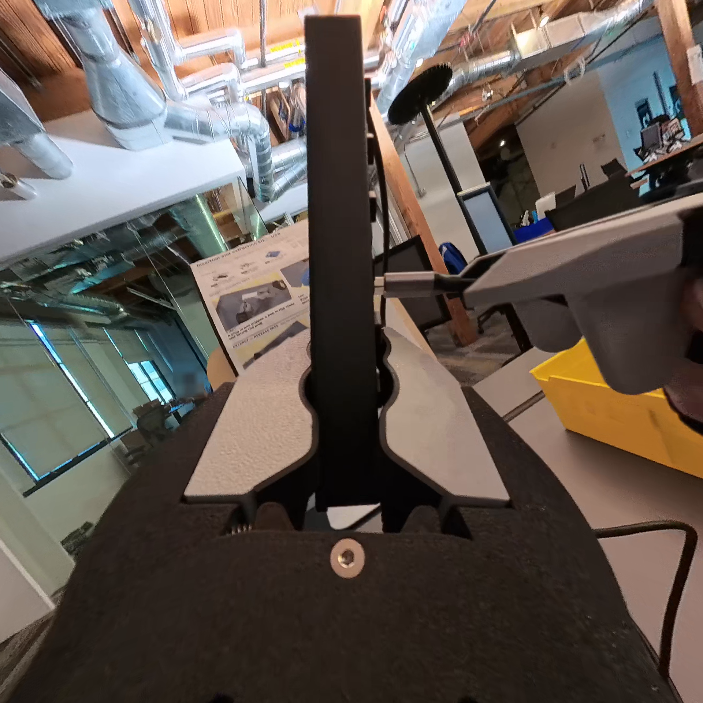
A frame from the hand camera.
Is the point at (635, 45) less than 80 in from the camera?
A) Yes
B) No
B) No
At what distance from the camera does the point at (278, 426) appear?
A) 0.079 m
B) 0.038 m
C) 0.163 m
A) 0.079 m
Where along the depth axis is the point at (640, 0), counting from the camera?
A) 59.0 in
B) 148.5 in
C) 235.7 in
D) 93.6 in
B) 148.5 in
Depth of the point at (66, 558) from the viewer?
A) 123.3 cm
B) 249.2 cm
B) 249.2 cm
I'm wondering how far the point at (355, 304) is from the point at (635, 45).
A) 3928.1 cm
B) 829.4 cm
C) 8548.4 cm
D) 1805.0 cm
B) 829.4 cm
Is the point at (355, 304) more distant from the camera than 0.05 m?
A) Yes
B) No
A) Yes
